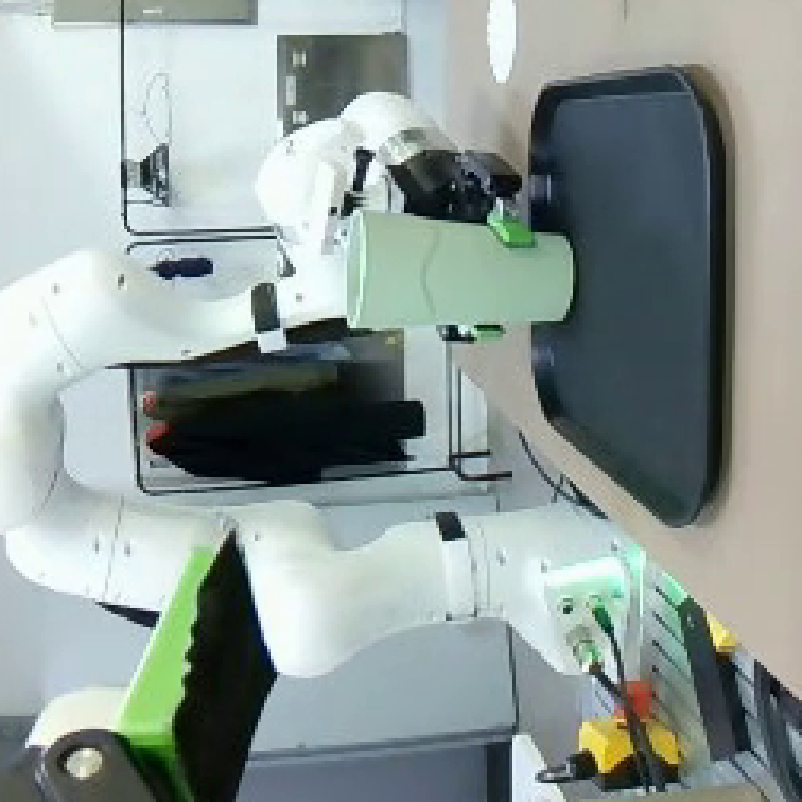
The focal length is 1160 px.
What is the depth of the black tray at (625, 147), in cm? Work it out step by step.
True size ≈ 26.4 cm
Edge pixels: (626, 74), (626, 491)
Size in the image = 491 - 74 = 417 px
Distance = focal length × true size / size in the image = 1160 × 26.4 / 417 = 73.4 cm
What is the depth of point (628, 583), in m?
1.126
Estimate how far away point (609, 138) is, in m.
0.756
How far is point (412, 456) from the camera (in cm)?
450.3
